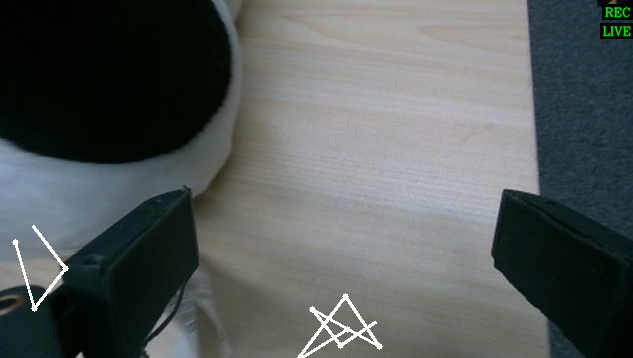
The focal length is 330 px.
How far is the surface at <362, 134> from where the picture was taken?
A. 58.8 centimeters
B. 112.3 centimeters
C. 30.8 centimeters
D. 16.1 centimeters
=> D.
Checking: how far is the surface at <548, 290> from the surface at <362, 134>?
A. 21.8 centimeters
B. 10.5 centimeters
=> B.
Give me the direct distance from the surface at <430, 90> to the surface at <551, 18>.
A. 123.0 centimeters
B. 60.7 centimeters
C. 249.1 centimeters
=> A.
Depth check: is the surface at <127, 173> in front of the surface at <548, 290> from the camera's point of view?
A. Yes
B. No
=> B.
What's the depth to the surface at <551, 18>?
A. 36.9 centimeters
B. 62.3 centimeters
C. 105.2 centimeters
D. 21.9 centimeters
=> C.
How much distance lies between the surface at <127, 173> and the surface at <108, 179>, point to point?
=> 0.5 centimeters
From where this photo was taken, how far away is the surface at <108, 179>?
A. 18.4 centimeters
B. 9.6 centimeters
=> B.
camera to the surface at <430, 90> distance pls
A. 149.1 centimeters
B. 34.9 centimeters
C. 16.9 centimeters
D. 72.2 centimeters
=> C.
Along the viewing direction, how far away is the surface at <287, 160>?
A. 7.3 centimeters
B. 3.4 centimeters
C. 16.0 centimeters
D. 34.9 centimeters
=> C.
